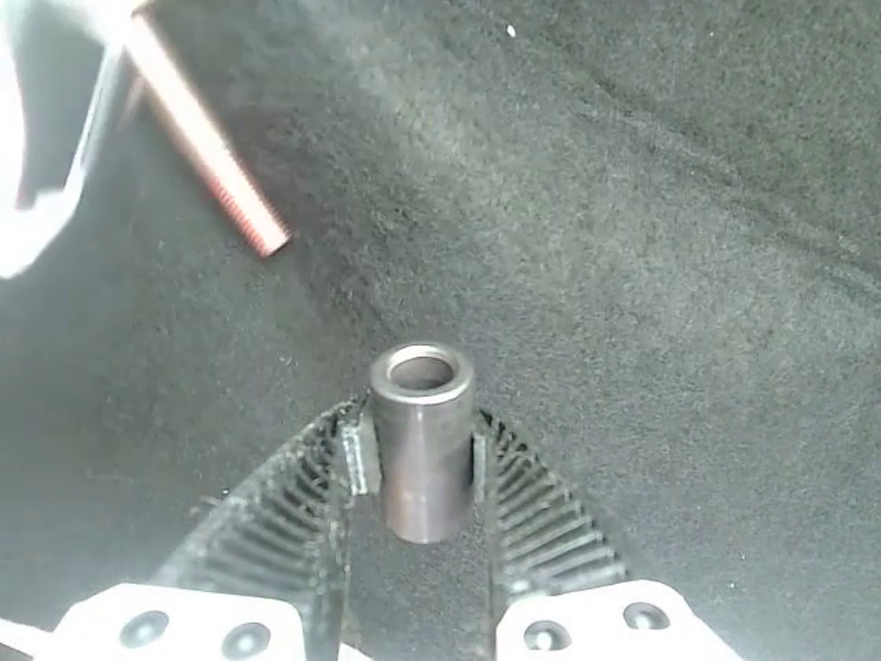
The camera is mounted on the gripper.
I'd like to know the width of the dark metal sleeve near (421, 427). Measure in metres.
0.018 metres
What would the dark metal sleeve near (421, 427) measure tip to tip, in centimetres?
4.2 centimetres
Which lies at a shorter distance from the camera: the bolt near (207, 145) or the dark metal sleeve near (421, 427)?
the dark metal sleeve
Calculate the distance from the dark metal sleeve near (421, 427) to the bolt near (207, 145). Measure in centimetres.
11.5 centimetres
